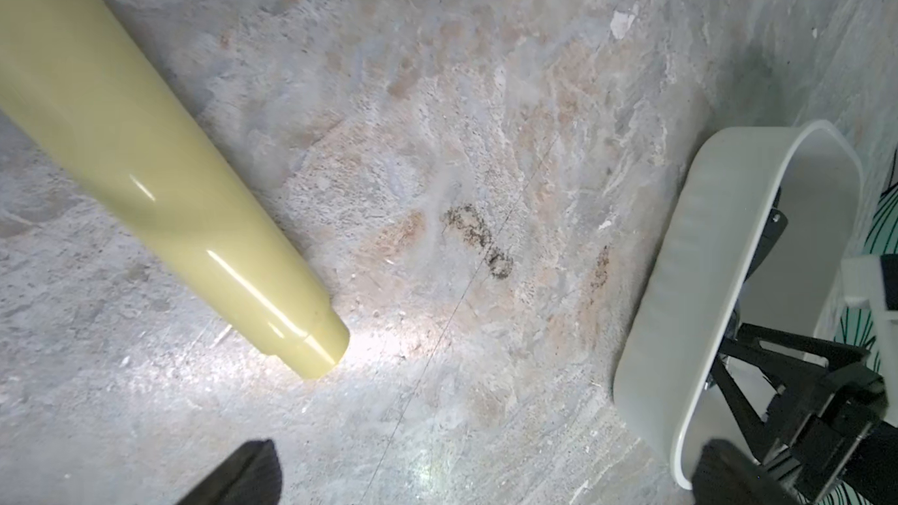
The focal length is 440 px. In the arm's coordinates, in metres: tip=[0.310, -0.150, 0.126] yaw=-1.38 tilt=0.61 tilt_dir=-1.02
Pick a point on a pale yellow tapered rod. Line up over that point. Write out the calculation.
Pale yellow tapered rod: at (87, 103)
Where the gripper would land: (334, 272)
Gap right in the picture ≈ -0.064 m
Gap up in the picture ≈ 0.069 m
Picture right, in the arm's axes = (cos(yaw), sin(yaw)) = (cos(-1.38), sin(-1.38)) = (0.190, -0.982)
Picture up, in the arm's axes = (-sin(yaw), cos(yaw)) = (0.982, 0.190)
Move = gap right × picture right + gap up × picture up = -0.064 × (0.190, -0.982) + 0.069 × (0.982, 0.190) = (0.056, 0.076) m
New position = tip + move = (0.310, -0.150) + (0.056, 0.076) = (0.366, -0.074) m
Distance to move = √(0.056² + 0.076²) = 0.094 m
Lined up before moving (within 0.02 m)? 0.094 ≥ 0.02, so no
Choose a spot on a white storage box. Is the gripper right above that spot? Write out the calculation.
White storage box: at (698, 273)
Where the gripper would land: (334, 272)
Gap right in the picture ≈ 0.218 m
Gap up in the picture ≈ -0.038 m
Picture right, in the arm's axes = (cos(yaw), sin(yaw)) = (cos(-1.38), sin(-1.38)) = (0.190, -0.982)
Picture up, in the arm's axes = (-sin(yaw), cos(yaw)) = (0.982, 0.190)
Move = gap right × picture right + gap up × picture up = 0.218 × (0.190, -0.982) + (-0.038) × (0.982, 0.190) = (0.004, -0.221) m
New position = tip + move = (0.310, -0.150) + (0.004, -0.221) = (0.314, -0.371) m
Distance to move = √(0.004² + (-0.221)²) = 0.221 m
Lined up (within 0.02 m)? 0.221 ≥ 0.02, so no
